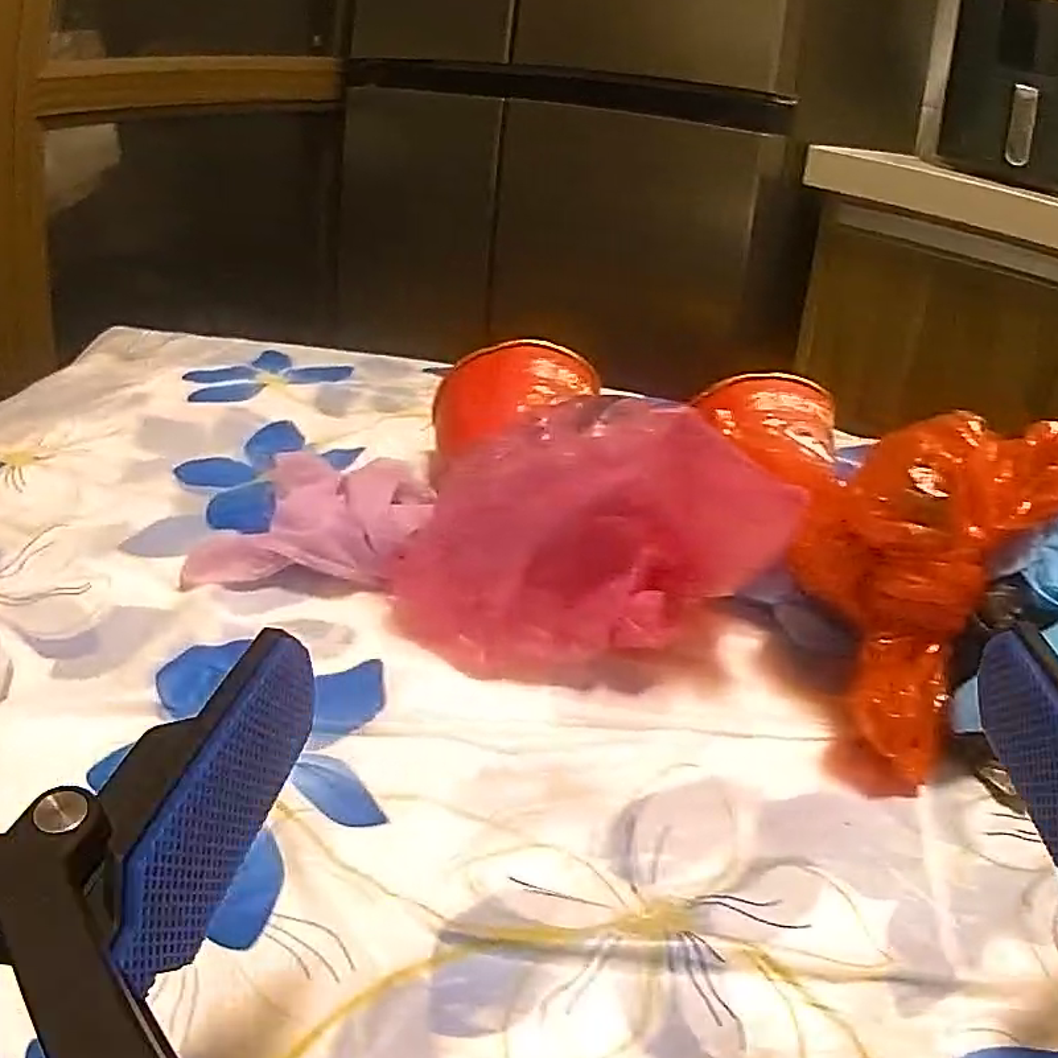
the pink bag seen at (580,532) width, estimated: 83 millimeters.
